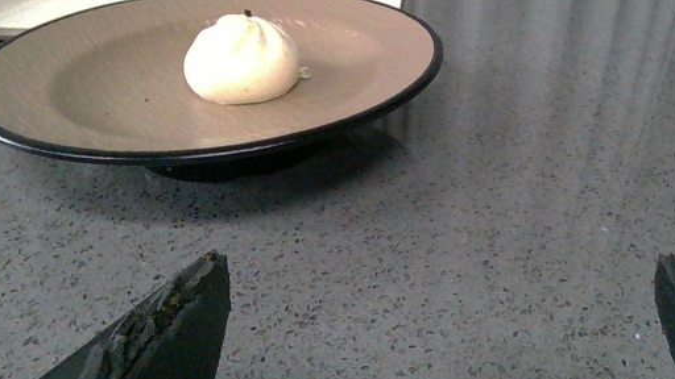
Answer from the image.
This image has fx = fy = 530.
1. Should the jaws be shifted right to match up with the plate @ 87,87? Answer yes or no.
no
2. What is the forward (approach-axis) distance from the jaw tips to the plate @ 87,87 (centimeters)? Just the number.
17.4
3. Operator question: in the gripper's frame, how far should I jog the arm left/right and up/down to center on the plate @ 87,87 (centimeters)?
left by 16.4, down by 3.6
